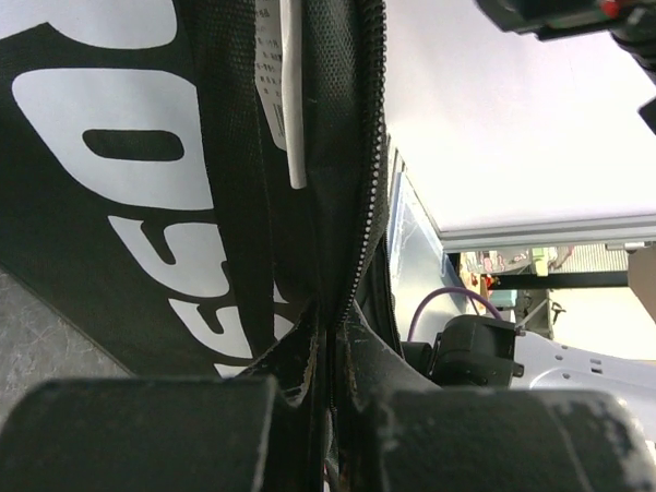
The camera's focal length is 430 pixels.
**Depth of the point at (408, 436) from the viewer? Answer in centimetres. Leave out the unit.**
3.1

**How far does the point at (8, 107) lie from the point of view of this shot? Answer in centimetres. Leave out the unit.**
16.5

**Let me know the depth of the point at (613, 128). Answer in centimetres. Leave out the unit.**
51.0

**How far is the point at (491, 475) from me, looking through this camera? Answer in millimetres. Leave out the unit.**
30

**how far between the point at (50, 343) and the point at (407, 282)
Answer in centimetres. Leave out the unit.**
46.8

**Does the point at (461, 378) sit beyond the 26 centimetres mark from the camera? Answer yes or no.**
Yes.

